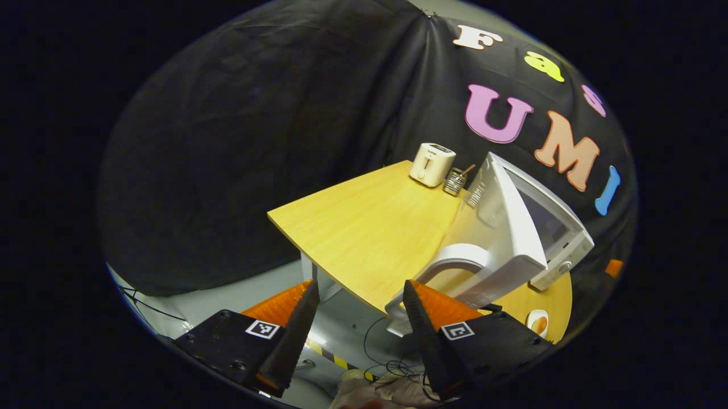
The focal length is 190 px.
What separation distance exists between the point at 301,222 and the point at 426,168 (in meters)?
0.487

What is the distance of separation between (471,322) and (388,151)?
0.975m

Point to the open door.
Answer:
(455, 272)

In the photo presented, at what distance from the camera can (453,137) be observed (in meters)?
0.731

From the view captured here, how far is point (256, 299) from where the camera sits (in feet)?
2.312

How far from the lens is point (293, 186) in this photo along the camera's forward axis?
62.1cm

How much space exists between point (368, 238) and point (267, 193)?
395mm

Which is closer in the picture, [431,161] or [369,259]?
[369,259]

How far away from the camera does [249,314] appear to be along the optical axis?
0.074m

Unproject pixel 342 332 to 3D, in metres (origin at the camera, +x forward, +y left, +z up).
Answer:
(0.690, 0.106, -0.691)

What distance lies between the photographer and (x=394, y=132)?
87.3cm

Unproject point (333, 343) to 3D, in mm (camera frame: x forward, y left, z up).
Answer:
(629, 149, -733)

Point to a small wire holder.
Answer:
(455, 180)

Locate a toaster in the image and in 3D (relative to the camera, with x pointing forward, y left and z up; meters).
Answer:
(431, 165), at (0.607, -0.245, 0.179)

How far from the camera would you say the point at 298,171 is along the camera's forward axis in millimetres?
596

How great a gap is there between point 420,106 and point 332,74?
0.498m

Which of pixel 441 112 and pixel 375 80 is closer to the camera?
pixel 375 80

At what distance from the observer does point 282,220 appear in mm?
355

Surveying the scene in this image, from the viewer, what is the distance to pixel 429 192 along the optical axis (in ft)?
2.079

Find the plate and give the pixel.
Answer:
(539,324)

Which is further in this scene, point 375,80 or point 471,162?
point 471,162
